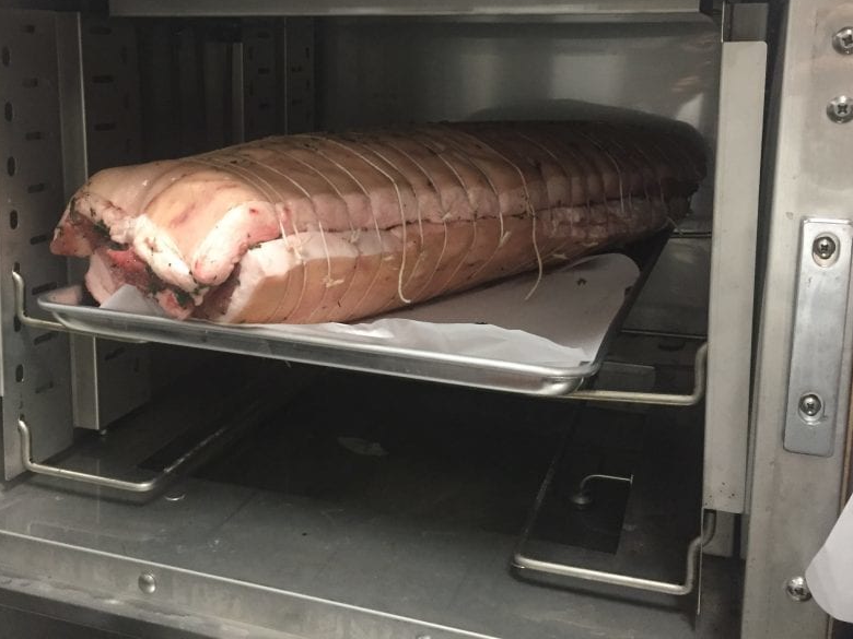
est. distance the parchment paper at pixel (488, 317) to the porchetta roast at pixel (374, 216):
6.4 inches
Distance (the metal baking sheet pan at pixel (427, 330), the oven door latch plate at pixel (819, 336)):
12.1 inches
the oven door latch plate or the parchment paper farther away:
The parchment paper
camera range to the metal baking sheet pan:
43.9 inches
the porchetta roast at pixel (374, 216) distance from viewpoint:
45.4 inches
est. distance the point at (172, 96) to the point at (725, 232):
25.1 inches
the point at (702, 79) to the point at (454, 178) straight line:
14.5 inches
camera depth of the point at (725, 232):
38.8 inches
